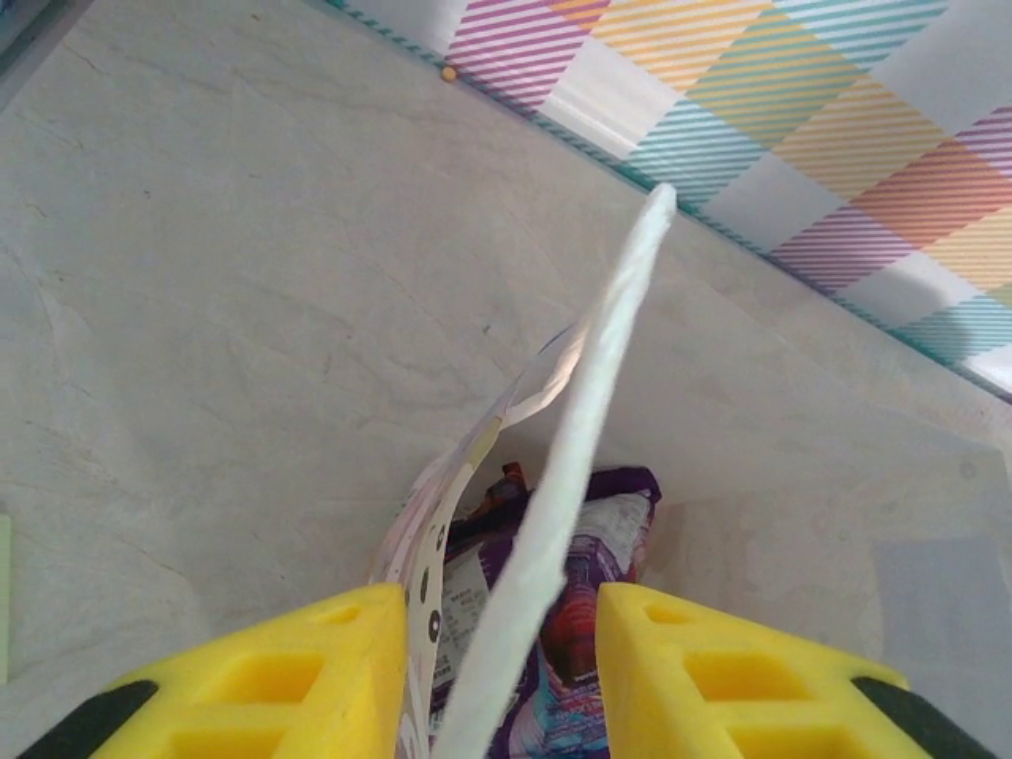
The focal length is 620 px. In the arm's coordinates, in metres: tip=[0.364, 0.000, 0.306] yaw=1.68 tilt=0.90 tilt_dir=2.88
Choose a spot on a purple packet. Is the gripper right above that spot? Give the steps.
Purple packet: pixel (609, 546)
Going straight down, the gripper lands at: (279, 619)
Error right in the picture ≈ 0.113 m
Error up in the picture ≈ 0.028 m
Picture right, in the arm's axes = (cos(yaw), sin(yaw)) = (cos(1.68), sin(1.68)) = (-0.109, 0.994)
Picture up, in the arm's axes = (-sin(yaw), cos(yaw)) = (-0.994, -0.109)
Move = error right · picture right + error up · picture up = 0.113 · (-0.109, 0.994) + 0.028 · (-0.994, -0.109) = (-0.040, 0.109) m
Goal = tip + move = (0.364, 0.000) + (-0.040, 0.109) = (0.324, 0.109) m
Length of the move = √((-0.040)² + 0.109²) = 0.116 m
Lined up (within 0.02 m)? 0.116 ≥ 0.02, so no
